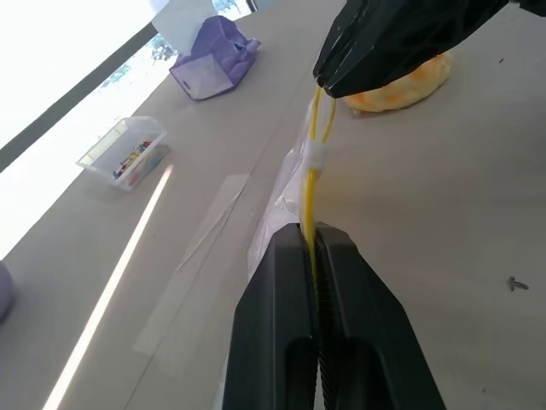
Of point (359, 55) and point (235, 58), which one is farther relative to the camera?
point (235, 58)

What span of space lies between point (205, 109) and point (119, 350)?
342mm

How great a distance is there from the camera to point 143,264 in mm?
315

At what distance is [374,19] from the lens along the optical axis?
0.095 metres

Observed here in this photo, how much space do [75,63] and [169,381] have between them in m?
0.746

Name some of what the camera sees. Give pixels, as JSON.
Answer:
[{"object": "clear plastic bag", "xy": [294, 184]}]

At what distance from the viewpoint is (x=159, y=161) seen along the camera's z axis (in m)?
0.450

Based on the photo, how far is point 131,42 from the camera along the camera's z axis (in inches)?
31.32

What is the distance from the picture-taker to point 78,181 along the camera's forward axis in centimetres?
54.5

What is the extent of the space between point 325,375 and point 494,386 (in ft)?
0.364

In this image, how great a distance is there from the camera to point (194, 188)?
361mm

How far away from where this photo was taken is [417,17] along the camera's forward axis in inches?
3.53

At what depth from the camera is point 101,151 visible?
477mm

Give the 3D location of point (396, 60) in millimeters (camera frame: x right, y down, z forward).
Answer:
(36, -43, 96)

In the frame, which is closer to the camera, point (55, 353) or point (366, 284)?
point (366, 284)

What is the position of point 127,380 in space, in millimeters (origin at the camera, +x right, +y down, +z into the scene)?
(-103, 121, 236)

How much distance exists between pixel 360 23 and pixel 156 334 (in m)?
0.240

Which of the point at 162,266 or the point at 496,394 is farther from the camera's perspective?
the point at 162,266
